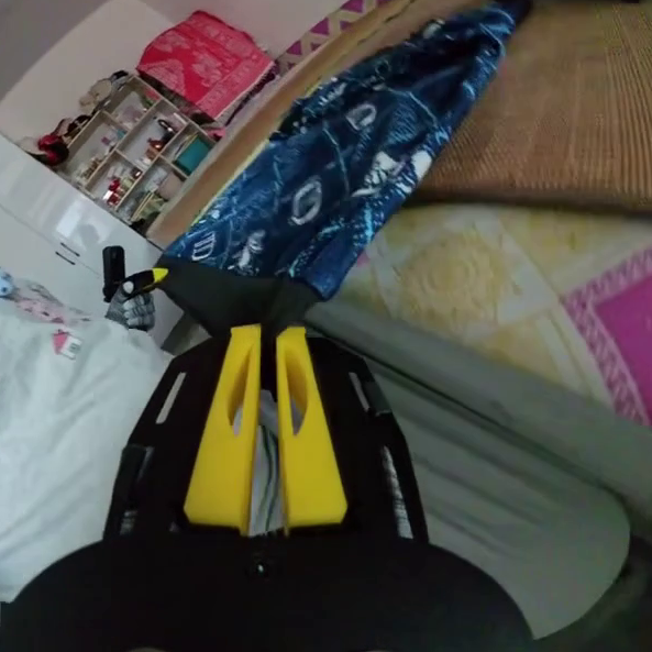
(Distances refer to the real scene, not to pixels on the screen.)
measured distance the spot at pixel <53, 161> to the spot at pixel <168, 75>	1.4 m
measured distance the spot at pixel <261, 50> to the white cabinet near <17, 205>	2.9 m
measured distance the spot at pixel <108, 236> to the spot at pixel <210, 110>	1.6 m
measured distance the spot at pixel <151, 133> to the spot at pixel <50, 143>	1.1 m
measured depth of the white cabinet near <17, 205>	1.7 m
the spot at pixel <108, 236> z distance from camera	2.3 m
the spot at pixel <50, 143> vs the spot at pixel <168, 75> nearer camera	the spot at pixel <50, 143>
